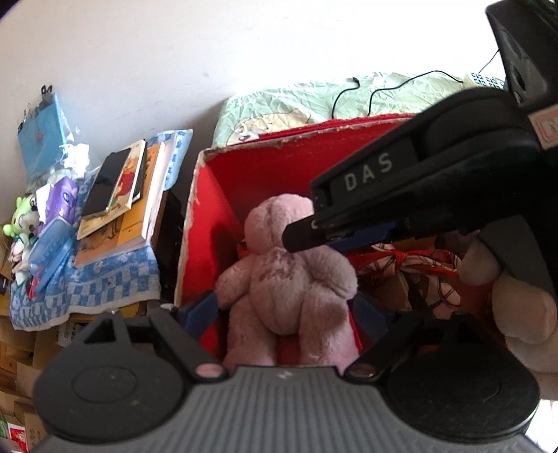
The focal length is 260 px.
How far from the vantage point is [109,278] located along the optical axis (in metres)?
0.328

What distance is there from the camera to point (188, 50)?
0.428m

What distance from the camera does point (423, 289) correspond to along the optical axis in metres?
0.182

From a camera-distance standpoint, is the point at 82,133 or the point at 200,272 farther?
the point at 82,133

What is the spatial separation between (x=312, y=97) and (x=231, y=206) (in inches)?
13.67

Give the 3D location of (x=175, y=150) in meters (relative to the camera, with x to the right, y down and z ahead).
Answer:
(-0.228, -0.167, 0.478)

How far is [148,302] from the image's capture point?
314 millimetres

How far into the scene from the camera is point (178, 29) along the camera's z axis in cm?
38.3

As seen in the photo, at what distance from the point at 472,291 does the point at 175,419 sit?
0.261m

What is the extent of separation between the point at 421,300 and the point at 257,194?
0.171m

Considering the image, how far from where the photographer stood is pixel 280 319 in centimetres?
15.4

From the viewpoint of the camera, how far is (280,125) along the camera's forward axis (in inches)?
16.84

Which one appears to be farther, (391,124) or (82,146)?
(82,146)

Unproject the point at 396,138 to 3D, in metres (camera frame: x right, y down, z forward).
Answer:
(0.030, -0.026, 0.064)

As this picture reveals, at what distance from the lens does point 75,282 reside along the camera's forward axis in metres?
0.329

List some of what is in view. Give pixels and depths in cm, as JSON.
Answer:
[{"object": "books", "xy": [122, 194], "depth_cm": 37.6}]

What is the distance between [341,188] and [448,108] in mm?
45

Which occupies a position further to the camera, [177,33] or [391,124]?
[177,33]
